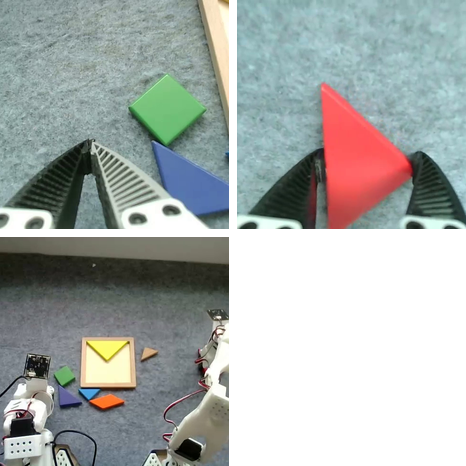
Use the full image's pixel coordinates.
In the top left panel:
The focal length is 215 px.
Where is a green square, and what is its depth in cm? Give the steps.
Pixel: (168, 109)
Edge pixels: (146, 128), (186, 90)
Apparent size = √((186 − 146)² + (128 − 90)²) = 55 px
Physical size ≈ 3.5 cm
Distance = focal length × physical size ÷ apparent size = 215 × 3.5 ÷ 55 = 13.7 cm
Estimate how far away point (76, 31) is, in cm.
17.5
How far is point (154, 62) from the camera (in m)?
0.156
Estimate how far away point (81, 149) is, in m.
0.122
